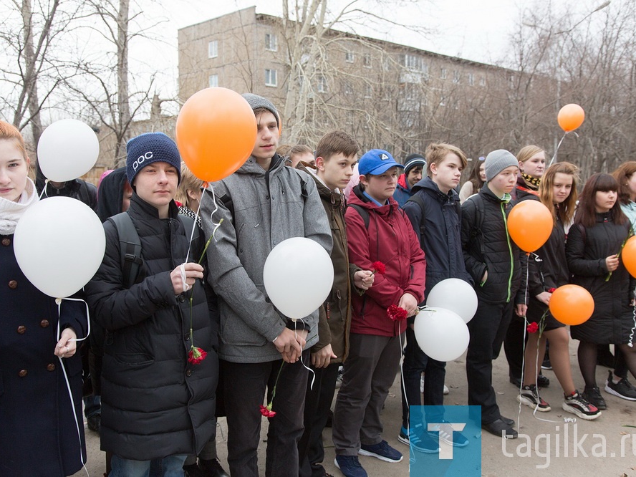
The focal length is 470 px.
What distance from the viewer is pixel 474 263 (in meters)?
3.86

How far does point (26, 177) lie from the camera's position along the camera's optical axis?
2.06 metres

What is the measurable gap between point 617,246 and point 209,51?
22.5 m

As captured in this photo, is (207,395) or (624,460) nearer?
(207,395)

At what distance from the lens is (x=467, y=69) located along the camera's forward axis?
19.6 m

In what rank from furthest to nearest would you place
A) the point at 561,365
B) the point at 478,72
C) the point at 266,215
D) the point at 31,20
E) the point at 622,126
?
the point at 478,72 → the point at 622,126 → the point at 31,20 → the point at 561,365 → the point at 266,215

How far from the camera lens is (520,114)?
16.2m

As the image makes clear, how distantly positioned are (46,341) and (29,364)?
4.3 inches

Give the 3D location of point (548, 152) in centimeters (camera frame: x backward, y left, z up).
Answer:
(-1751, -838, 315)

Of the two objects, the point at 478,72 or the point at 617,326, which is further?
the point at 478,72

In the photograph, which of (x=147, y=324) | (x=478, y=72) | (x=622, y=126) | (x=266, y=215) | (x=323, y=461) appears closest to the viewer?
(x=147, y=324)

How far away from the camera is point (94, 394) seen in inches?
130

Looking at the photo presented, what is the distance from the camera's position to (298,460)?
2802 mm

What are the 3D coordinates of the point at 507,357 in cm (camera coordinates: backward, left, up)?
(-490, -194, -121)

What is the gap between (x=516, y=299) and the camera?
4.16 m

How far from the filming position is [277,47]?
673 inches

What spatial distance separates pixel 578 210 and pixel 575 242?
0.32 m

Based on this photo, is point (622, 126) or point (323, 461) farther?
point (622, 126)

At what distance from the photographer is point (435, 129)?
55.1 feet

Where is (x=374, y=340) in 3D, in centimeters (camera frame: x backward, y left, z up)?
(-321, -38, -69)

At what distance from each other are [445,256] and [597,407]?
2.21 m

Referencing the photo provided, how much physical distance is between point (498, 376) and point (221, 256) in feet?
13.0

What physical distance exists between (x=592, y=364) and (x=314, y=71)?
12.4 m
